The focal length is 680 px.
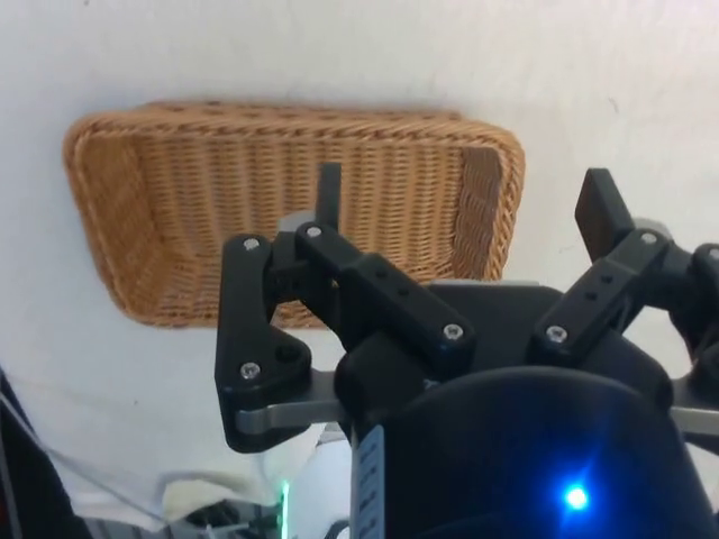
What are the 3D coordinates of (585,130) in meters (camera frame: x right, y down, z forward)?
(0.162, -0.109, 0.497)

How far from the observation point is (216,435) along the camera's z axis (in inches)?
28.88

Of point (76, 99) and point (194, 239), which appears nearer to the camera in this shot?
point (76, 99)

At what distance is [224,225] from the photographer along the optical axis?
530 millimetres

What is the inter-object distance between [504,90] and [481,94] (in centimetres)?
1.6

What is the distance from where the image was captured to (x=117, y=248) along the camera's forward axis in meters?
0.50

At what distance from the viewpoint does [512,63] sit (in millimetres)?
462

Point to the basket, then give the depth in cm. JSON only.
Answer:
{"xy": [146, 225], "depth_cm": 52.3}

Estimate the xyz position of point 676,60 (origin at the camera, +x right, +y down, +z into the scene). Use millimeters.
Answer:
(212, -149, 463)

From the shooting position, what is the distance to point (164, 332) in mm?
632

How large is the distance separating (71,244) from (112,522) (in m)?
0.46

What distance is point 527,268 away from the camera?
585 mm

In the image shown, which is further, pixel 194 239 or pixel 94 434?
pixel 94 434

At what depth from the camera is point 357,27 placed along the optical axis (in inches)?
17.49

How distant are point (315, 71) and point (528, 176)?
18.1 cm

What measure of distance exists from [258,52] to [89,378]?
0.39 m

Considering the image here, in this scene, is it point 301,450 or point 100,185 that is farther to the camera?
point 301,450

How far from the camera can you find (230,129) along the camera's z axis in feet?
1.38
